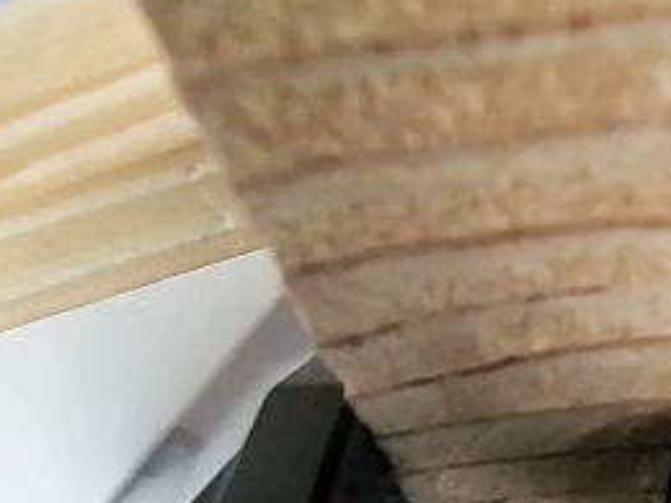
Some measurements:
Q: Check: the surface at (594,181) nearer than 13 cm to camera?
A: Yes
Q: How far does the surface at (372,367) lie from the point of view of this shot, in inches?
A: 2.6 in
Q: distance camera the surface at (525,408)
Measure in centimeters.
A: 6.7 cm
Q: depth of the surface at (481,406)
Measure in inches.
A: 2.6 in
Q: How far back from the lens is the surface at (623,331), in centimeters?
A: 5.9 cm
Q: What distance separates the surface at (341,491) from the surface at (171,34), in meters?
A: 0.036 m
